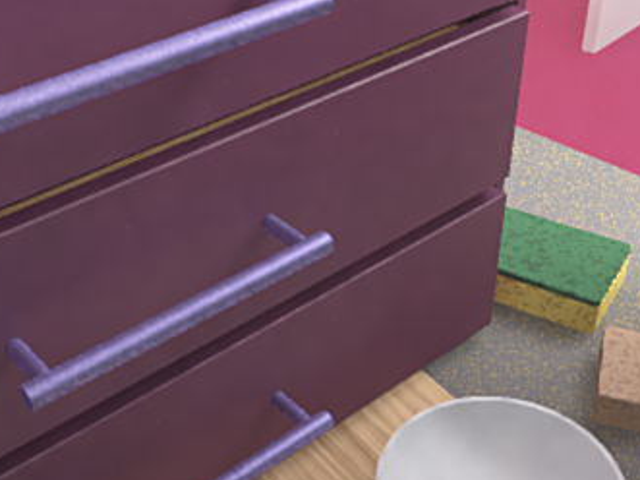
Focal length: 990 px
Question: Distance of the box at pixel (639, 382) from camera < 400 mm? Answer yes or no.
Answer: No

Question: Say which is nearer to the lens: the sponge at pixel (557, 270) or pixel (256, 426).
Answer: pixel (256, 426)

Question: Checking: how far is pixel (325, 177) from my camera right now? In millimetres, please. Digits only.
Answer: 483

Question: What's the z-distance of pixel (91, 357) from the camera? In millimetres, please. Digits only.
Answer: 388

Question: Next, the distance between the box at pixel (639, 382) and pixel (242, 457). In millimetres, please. Digits only.
Answer: 244

Question: At what distance from the camera does pixel (225, 463) appear? In millimetres, please. Digits only.
Answer: 535

Question: what depth is pixel (103, 364) at
In millimetres, please. Digits only.
Answer: 390

